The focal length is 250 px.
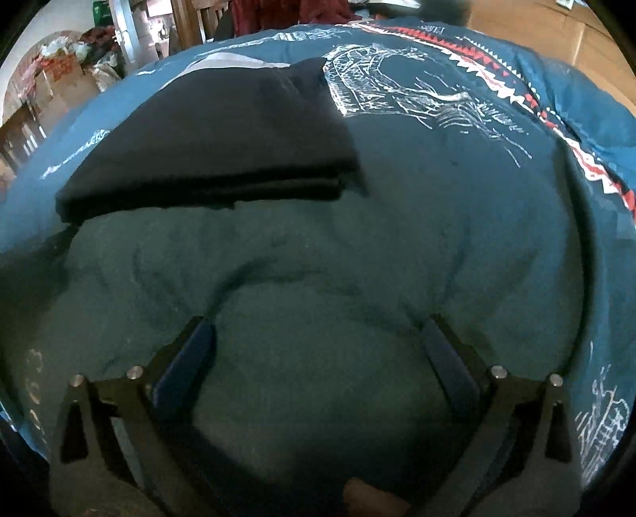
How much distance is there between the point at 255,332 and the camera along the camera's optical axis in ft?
0.34

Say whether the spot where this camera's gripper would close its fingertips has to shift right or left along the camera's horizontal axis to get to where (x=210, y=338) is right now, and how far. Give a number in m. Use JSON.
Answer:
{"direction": "left", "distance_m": 0.048}

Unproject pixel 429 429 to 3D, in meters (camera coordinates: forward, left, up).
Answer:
(0.075, -0.048, -0.072)

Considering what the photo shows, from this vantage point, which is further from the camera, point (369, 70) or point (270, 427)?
point (369, 70)

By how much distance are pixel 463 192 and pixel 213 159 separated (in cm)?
16.6

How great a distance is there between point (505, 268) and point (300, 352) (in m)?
0.12

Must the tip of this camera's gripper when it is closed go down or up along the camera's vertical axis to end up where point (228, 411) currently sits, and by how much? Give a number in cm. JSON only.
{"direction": "down", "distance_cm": 2.9}

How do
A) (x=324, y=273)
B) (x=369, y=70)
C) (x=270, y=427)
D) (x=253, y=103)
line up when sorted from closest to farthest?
1. (x=270, y=427)
2. (x=324, y=273)
3. (x=253, y=103)
4. (x=369, y=70)

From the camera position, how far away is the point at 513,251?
0.347ft

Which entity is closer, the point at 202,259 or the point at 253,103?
the point at 202,259

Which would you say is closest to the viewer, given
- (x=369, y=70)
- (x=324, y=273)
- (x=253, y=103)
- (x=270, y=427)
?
(x=270, y=427)

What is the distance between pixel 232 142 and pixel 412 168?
0.13 meters

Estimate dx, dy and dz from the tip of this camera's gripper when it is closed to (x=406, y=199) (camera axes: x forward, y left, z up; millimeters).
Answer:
(7, -54, 70)

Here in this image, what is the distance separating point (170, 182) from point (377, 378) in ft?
0.56

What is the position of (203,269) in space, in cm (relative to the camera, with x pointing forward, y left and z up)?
(12.0, 5.7, -0.7)

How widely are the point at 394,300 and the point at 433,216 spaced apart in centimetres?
5.7

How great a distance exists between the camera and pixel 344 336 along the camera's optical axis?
10.1cm

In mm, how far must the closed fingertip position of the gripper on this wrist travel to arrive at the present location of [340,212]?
63

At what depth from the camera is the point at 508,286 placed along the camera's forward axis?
9.9 centimetres

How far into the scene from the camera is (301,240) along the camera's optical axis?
126 millimetres

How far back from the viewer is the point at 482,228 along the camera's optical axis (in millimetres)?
118

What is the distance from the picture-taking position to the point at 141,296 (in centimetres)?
11.2

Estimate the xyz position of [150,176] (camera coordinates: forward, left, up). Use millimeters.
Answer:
(146, 120, 59)

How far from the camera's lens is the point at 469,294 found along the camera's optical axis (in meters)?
0.10

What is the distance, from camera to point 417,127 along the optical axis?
0.17 meters

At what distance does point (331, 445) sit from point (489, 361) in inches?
3.13

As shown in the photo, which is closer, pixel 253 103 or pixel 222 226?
pixel 222 226
